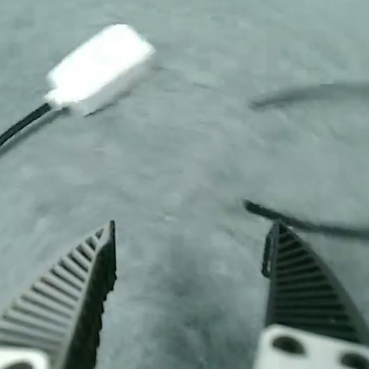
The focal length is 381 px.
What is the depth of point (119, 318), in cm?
16.2
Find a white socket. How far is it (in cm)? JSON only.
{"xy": [102, 67], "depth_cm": 20.7}
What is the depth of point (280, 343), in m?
0.08
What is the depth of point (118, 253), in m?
0.18
